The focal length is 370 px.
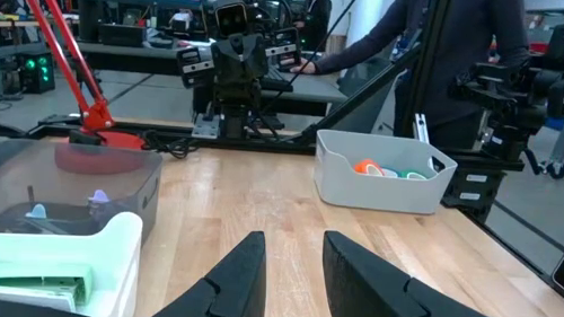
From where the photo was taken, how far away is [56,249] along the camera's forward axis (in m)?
0.292

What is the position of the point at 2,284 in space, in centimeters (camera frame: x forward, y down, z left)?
(26.2, 9.8, 21.6)

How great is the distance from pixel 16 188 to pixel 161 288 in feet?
0.783

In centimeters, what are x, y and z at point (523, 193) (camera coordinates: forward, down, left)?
(323.3, 30.4, -206.9)

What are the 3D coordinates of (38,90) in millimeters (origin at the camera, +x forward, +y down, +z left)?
(4437, -855, 3064)

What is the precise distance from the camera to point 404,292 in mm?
68

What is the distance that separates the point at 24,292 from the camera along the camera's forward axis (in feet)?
0.814

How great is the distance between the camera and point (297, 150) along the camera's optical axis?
75.4 cm

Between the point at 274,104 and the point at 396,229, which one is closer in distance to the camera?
the point at 396,229

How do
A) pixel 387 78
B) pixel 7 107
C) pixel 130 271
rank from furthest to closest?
pixel 7 107, pixel 387 78, pixel 130 271

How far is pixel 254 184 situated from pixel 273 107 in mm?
514

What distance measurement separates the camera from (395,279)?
7.4 cm

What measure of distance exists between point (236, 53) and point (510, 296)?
44.3cm

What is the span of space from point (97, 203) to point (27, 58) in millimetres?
5013

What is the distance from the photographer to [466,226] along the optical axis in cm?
54.2

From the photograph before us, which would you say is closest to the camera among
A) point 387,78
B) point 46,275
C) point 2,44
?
point 46,275

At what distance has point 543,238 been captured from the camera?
241.0cm

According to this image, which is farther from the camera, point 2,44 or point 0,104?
point 2,44

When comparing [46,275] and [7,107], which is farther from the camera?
[7,107]

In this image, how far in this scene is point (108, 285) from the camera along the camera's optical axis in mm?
302

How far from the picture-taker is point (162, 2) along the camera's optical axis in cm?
125.1

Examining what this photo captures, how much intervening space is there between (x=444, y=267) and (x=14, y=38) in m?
5.130

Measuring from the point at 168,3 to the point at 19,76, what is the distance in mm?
4082
